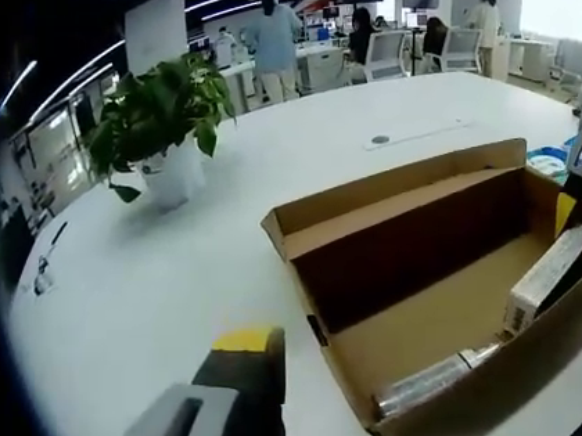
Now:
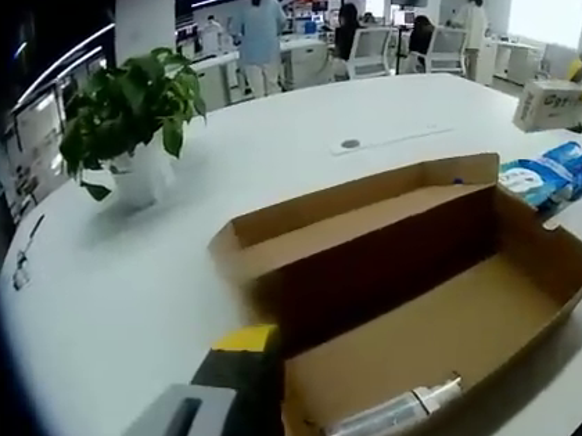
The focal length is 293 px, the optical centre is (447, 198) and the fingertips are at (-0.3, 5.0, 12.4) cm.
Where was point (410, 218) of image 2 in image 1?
[446, 198]
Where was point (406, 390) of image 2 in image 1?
[453, 353]
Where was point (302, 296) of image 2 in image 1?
[342, 277]
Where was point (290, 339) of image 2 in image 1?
[331, 318]
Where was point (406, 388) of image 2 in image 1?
[453, 351]
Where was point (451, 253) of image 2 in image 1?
[485, 232]
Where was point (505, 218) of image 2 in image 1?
[534, 197]
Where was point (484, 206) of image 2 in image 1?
[514, 186]
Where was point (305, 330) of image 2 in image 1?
[348, 307]
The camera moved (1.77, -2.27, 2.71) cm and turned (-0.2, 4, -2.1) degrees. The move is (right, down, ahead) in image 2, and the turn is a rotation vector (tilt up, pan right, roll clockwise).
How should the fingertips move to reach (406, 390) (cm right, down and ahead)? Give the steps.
Match in image 1: (453, 353)
Lens distortion: too large to triangulate
Estimated depth ~ 21.2 cm
Right of the camera ~ -3.6 cm
Down from the camera ~ 16.6 cm
From the fingertips = (right, down, depth) - fingertips = (-3.6, 16.6, 21.2) - (-0.3, 5.0, 12.4) = (-3.3, 11.6, 8.8) cm
Between the fingers? no
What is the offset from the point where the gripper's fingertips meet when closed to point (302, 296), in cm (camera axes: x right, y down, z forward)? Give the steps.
Match in image 1: (342, 277)
Lens distortion: too large to triangulate
Estimated depth ~ 22.4 cm
Right of the camera ~ -12.7 cm
Down from the camera ~ 8.6 cm
From the fingertips = (right, down, depth) - fingertips = (-12.7, 8.6, 22.4) - (-0.3, 5.0, 12.4) = (-12.4, 3.6, 10.0) cm
Between the fingers? no
